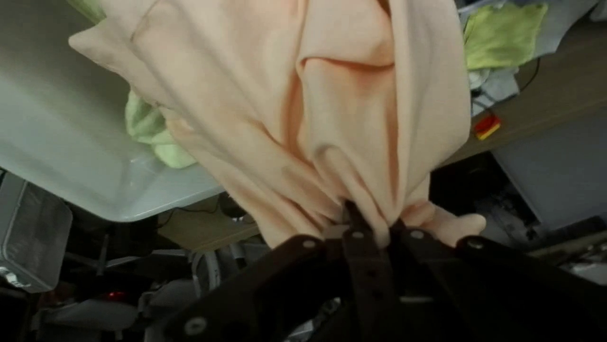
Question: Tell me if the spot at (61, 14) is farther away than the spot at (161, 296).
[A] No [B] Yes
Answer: A

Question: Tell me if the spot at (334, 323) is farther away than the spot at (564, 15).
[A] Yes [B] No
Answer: B

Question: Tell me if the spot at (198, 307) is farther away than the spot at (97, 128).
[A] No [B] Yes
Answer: A

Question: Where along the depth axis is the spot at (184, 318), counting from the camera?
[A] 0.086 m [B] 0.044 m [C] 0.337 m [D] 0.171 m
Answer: A

